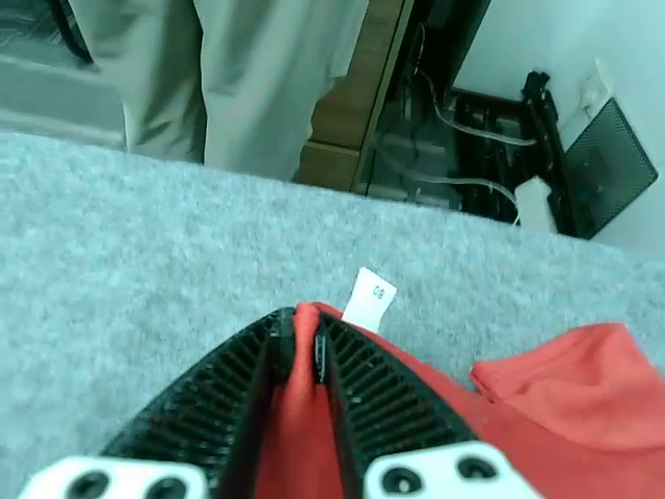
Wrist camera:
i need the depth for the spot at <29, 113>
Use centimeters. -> It's about 115.0 cm away.
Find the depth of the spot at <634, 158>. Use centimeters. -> Close to 76.9 cm.
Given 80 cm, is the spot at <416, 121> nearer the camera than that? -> no
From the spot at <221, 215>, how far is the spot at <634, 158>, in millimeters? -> Approximately 751 mm.
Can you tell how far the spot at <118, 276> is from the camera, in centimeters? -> 26.5 cm, roughly.
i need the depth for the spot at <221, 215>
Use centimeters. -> The camera is 29.7 cm from the spot at <221, 215>.
